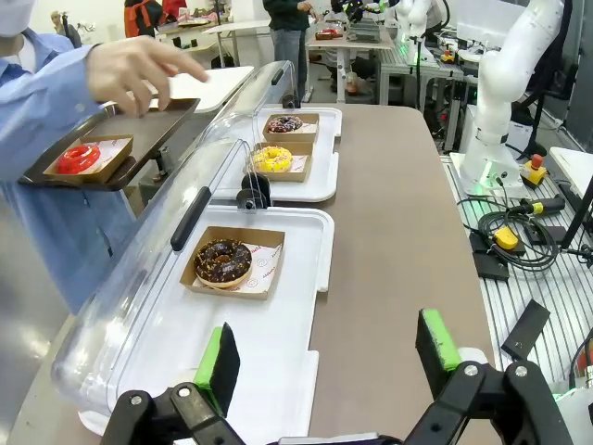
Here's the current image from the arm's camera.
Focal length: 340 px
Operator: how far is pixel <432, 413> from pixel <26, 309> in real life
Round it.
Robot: I get 229cm.
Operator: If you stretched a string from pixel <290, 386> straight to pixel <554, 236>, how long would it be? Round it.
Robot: They're about 80cm apart.
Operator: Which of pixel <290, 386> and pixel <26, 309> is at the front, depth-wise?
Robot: Pixel <290, 386>, by the look of it.
